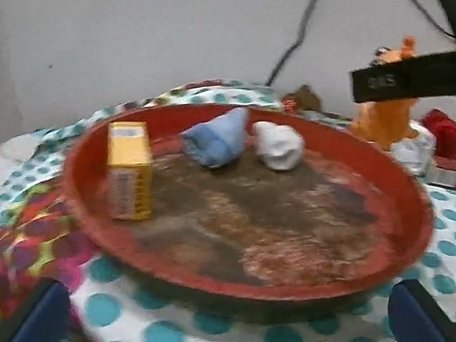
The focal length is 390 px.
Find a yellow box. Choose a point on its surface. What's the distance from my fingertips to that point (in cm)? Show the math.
Where the fingertips would meet: at (227, 266), depth ≈ 13.1 cm
Yellow box: at (130, 180), depth ≈ 29.0 cm
Ahead = object depth − fingertip depth = 29.0 − 13.1 = 15.9 cm
Right of the fingertips ≈ -7.3 cm
Down from the fingertips ≈ -2.2 cm
Straight-line distance = √(ahead² + right² + down²) = √(15.9² + (-7.3)² + (-2.2)²) = 17.6 cm
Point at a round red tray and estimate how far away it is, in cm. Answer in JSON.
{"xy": [409, 199], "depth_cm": 33.9}
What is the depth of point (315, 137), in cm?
46.6
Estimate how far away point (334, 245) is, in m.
0.305
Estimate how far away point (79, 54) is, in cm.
70.6
